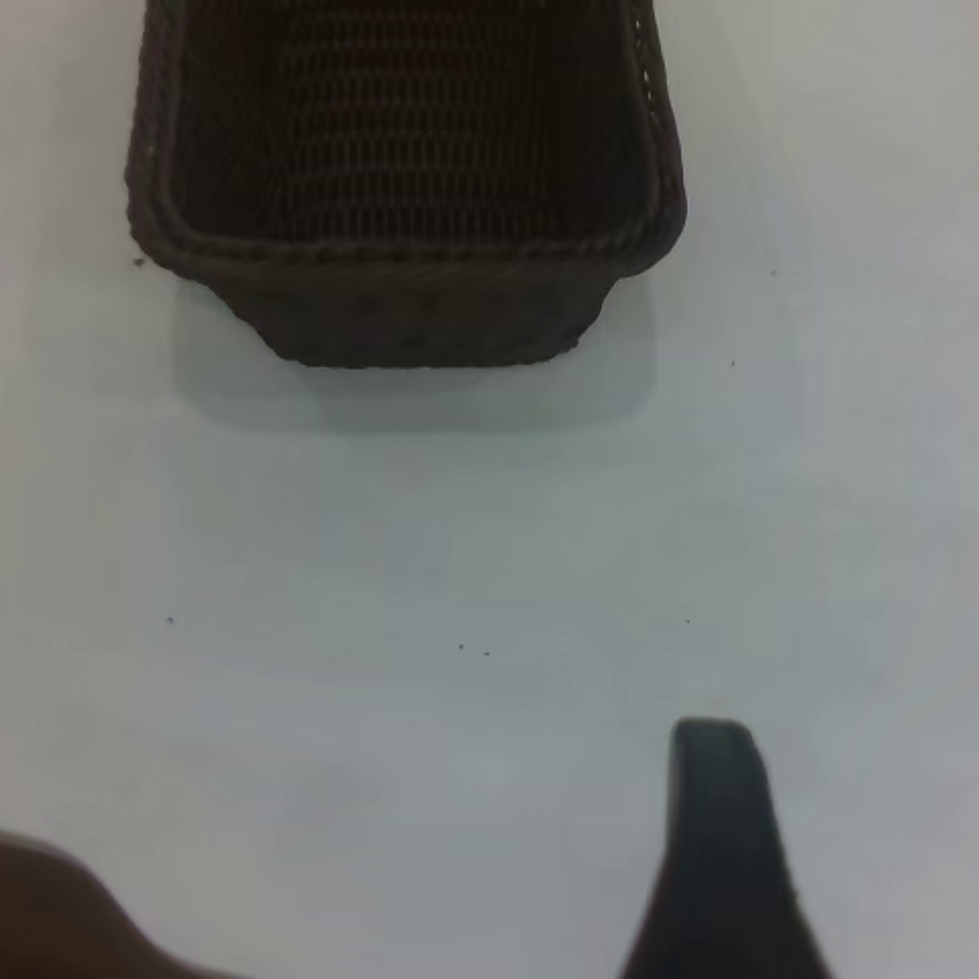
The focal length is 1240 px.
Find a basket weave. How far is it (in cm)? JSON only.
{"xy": [404, 182], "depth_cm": 54.4}
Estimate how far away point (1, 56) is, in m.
0.587
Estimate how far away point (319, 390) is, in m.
0.510
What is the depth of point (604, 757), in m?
0.442
